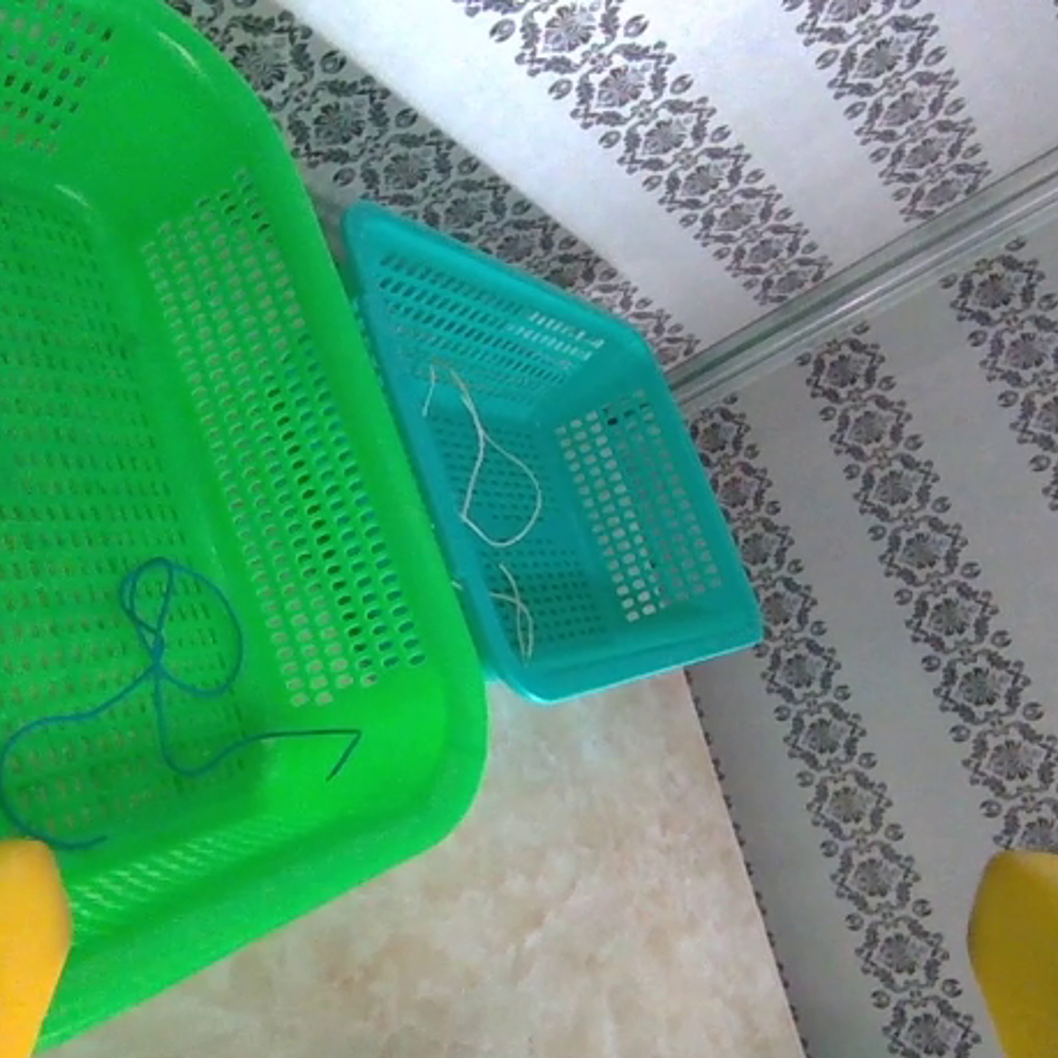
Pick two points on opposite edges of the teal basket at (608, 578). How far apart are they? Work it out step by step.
Actual size ≈ 25.9 cm
Edges: (479, 254), (638, 678)
Size in the image = √((638 − 479)² + (678 − 254)²) = 453 px
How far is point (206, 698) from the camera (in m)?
0.38
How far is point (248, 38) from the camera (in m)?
0.47
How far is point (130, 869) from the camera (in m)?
0.31
